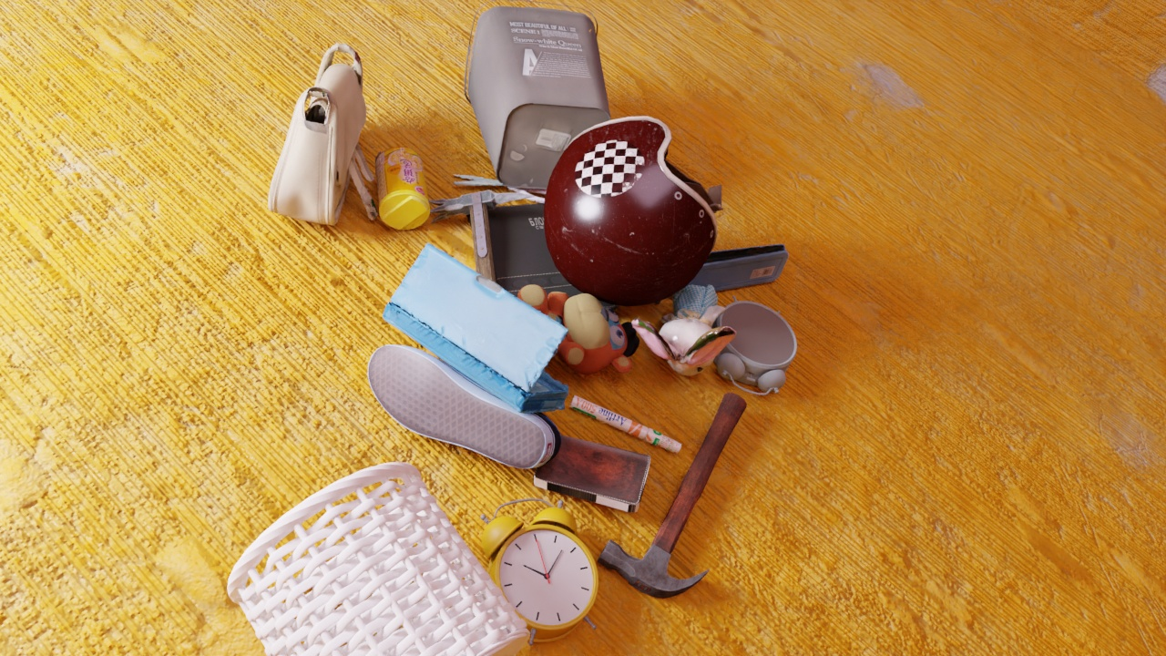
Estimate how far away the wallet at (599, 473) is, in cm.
95.8
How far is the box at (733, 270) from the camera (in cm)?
124.5
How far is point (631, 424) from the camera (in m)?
1.024
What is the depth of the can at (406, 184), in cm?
114.4
